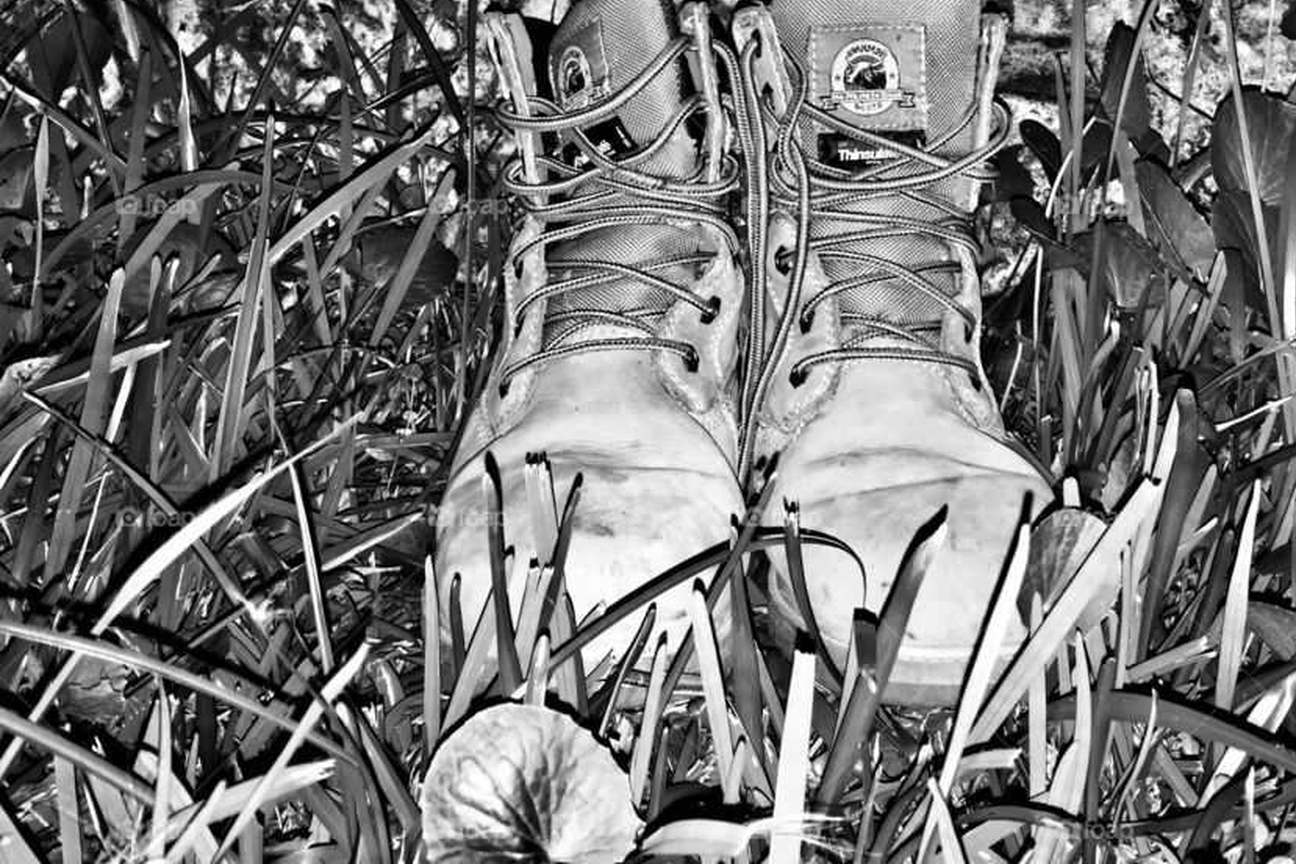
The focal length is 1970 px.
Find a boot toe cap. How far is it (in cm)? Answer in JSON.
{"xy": [943, 581], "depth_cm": 69.4}
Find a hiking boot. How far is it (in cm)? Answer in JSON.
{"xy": [885, 305], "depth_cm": 83.2}
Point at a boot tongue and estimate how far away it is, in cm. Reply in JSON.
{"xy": [618, 135], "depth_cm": 86.8}
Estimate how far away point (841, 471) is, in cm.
74.7
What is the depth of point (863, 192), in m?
0.825
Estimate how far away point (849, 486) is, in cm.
73.8
